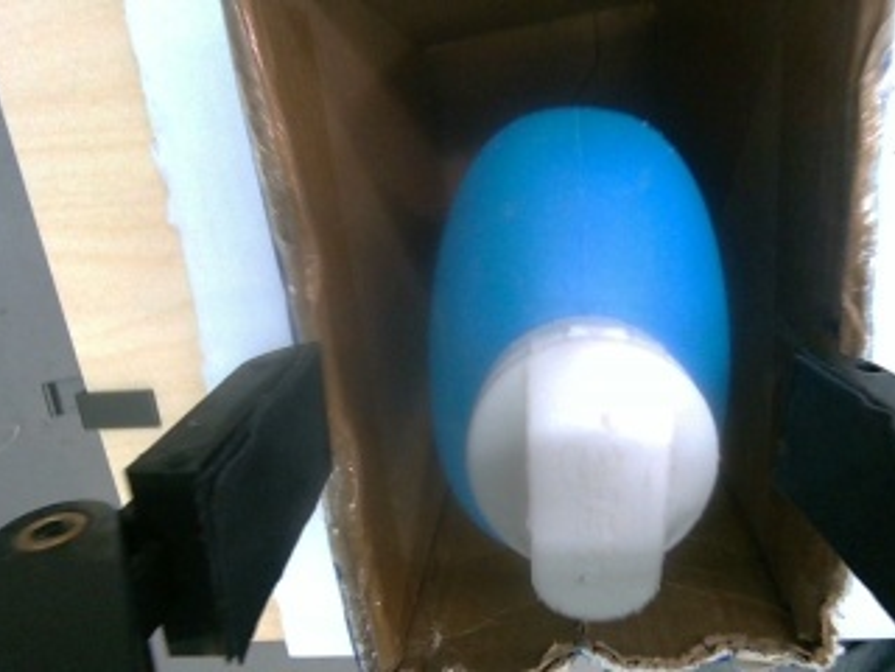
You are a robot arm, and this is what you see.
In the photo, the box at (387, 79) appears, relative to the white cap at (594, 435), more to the left.
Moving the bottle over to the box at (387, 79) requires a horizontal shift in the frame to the left.
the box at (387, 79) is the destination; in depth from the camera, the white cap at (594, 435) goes farther
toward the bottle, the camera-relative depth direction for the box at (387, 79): closer
